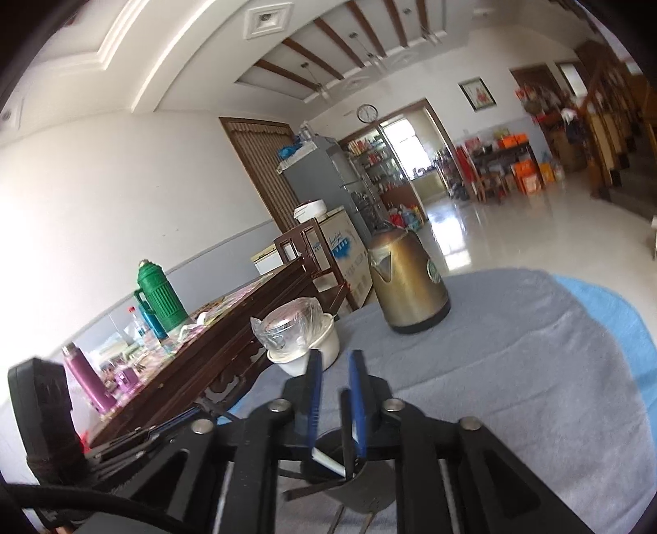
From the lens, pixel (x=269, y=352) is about 56.2 centimeters away.
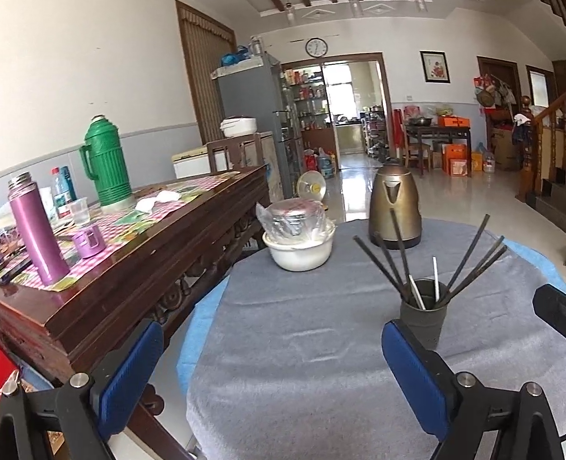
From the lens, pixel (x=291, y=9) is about 246.2 centimeters away.
